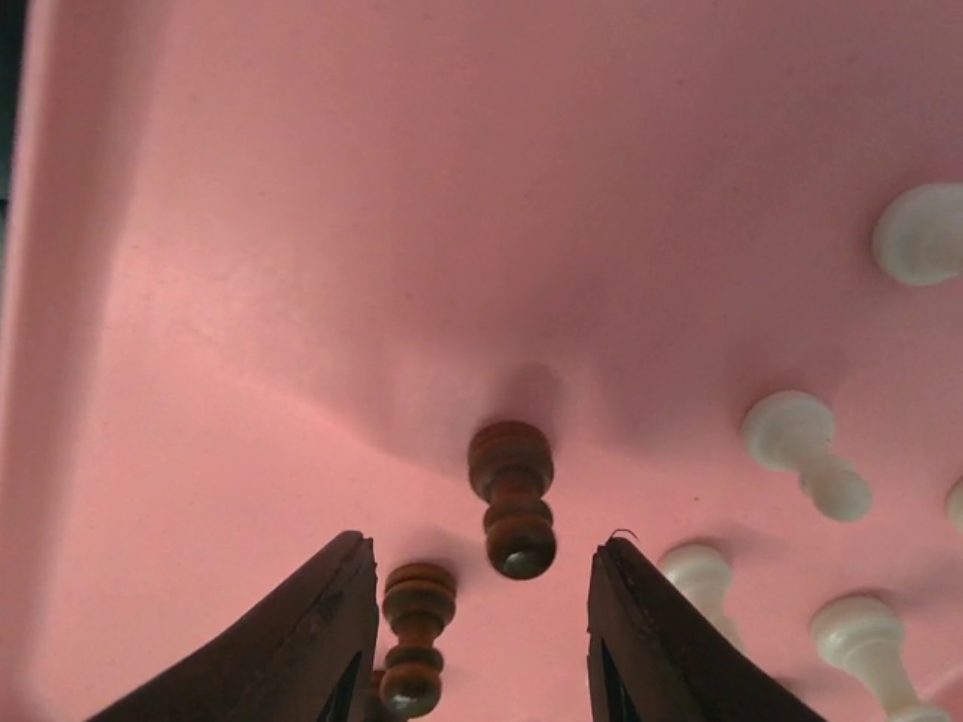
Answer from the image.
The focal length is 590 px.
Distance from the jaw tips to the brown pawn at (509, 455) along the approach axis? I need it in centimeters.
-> 1.6 cm
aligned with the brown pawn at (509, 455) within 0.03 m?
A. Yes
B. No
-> A.
